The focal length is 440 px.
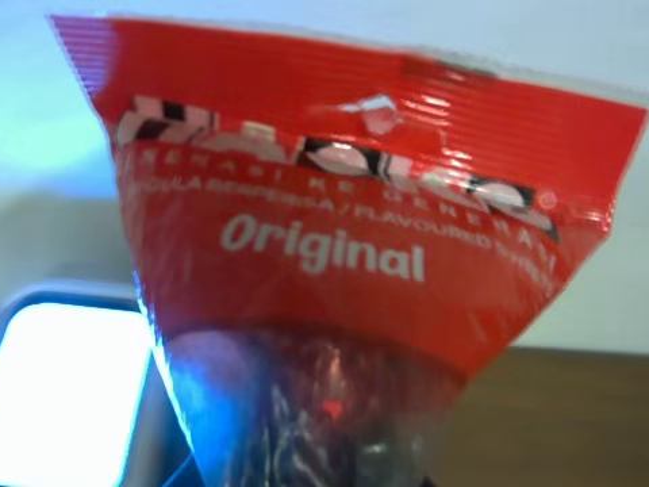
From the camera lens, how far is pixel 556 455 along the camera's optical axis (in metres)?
0.244

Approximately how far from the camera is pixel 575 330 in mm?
275

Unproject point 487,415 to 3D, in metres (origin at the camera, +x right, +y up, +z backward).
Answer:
(0.093, -0.099, -0.258)

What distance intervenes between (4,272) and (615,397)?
0.390 meters

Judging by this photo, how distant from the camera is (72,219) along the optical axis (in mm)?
235

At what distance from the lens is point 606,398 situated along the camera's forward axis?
266 millimetres

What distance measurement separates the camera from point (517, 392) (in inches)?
10.52

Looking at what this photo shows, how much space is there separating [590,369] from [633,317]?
42 millimetres

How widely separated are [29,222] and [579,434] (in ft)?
1.090

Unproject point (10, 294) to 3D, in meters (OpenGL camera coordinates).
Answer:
(-0.222, -0.036, -0.295)

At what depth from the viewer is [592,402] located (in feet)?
0.865

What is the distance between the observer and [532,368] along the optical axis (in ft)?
0.910

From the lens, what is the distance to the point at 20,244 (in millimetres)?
253

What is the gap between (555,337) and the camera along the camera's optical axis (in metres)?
0.281

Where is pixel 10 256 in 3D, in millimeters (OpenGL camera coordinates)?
(-198, -8, -263)
